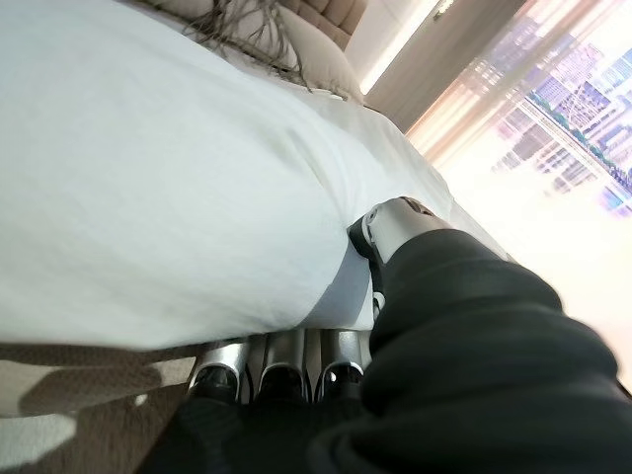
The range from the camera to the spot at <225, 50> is 812 millimeters.
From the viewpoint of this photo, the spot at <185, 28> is 733 millimeters away.
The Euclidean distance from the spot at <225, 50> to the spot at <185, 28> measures 111 millimeters.
